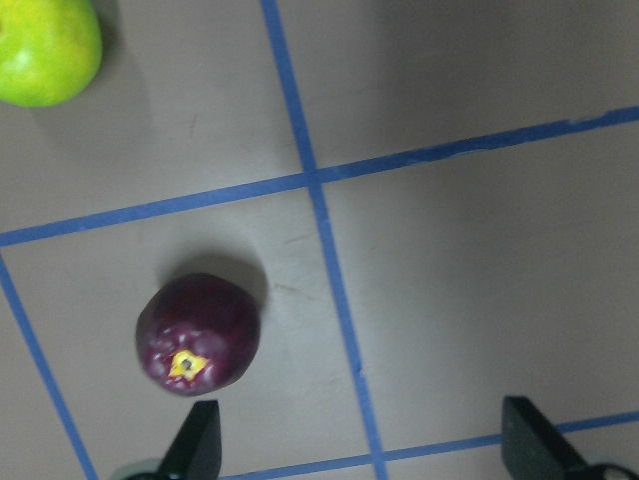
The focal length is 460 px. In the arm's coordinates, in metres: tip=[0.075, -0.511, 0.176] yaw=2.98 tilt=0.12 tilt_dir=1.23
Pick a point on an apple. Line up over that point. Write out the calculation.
Apple: pixel (198, 325)
Spot straight below the gripper: (346, 264)
Offset right in the picture ≈ -0.090 m
Offset up in the picture ≈ -0.019 m
Picture right, in the arm's axes = (cos(yaw), sin(yaw)) = (cos(2.98), sin(2.98)) = (-0.987, 0.161)
Picture up, in the arm's axes = (-sin(yaw), cos(yaw)) = (-0.161, -0.987)
Move = offset right · picture right + offset up · picture up = -0.090 · (-0.987, 0.161) + (-0.019) · (-0.161, -0.987) = (0.092, 0.004) m
New position = tip + move = (0.075, -0.511) + (0.092, 0.004) = (0.167, -0.507) m
Distance to move = √(0.092² + 0.004²) = 0.092 m
Lined up before moving (within 0.02 m)? 0.092 ≥ 0.02, so no
